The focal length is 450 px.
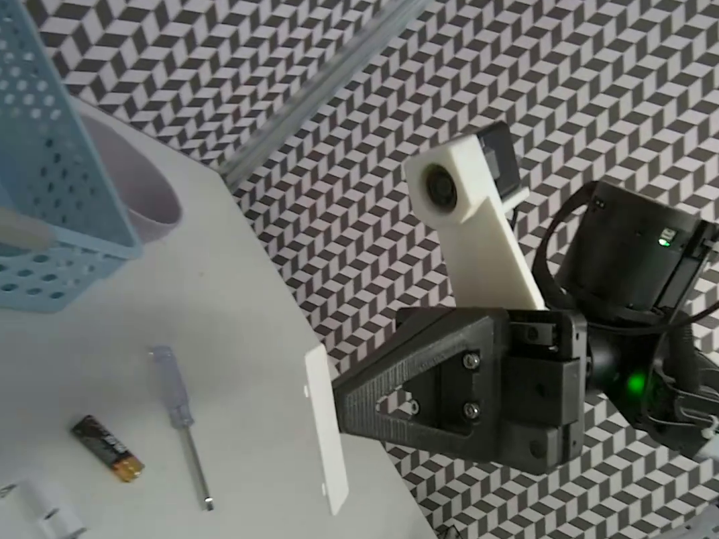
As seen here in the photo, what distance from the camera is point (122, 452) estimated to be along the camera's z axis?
313 millimetres

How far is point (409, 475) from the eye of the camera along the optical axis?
2.472ft

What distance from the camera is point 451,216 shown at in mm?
211

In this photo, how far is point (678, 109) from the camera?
0.67m

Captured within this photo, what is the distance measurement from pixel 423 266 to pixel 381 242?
86 millimetres

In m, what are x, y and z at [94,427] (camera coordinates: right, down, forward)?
(-0.182, 0.104, 0.309)

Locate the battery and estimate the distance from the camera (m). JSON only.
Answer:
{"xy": [109, 450], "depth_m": 0.308}

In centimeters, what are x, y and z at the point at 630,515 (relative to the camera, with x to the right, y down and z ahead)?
(42.3, 36.0, 64.2)

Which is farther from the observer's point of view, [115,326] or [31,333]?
[115,326]

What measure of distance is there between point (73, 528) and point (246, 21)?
637 mm

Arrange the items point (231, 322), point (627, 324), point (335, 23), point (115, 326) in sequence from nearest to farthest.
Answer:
point (627, 324) < point (115, 326) < point (231, 322) < point (335, 23)

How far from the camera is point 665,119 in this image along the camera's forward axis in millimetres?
679

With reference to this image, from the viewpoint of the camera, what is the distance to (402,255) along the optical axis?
0.80 meters

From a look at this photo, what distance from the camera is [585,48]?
0.73 meters

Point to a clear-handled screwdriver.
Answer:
(182, 418)

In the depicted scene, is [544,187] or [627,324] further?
[544,187]

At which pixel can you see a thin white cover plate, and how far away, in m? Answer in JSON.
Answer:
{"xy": [327, 434], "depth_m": 0.168}

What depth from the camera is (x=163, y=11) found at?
0.60 metres

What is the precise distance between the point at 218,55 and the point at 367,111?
0.26 m

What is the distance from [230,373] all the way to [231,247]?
0.27 meters
